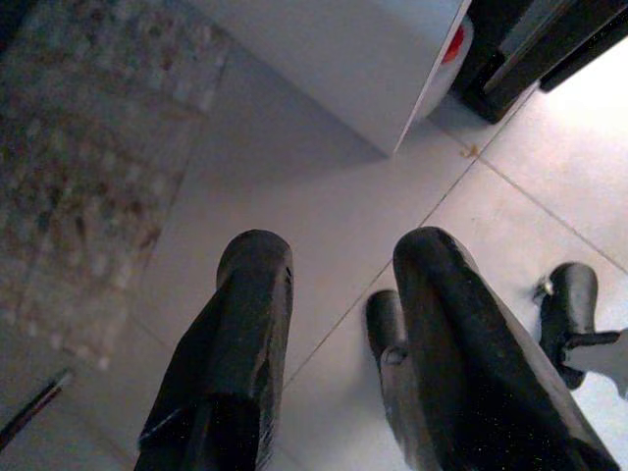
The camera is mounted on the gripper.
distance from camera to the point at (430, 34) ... 23.3 centimeters
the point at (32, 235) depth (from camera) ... 70.8 centimeters
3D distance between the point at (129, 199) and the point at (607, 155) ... 76.9 centimeters
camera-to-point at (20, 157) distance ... 71.0 centimeters
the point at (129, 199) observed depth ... 68.6 centimeters
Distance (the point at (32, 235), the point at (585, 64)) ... 88.1 centimeters
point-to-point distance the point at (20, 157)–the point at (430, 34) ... 77.2 centimeters
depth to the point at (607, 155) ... 59.1 centimeters
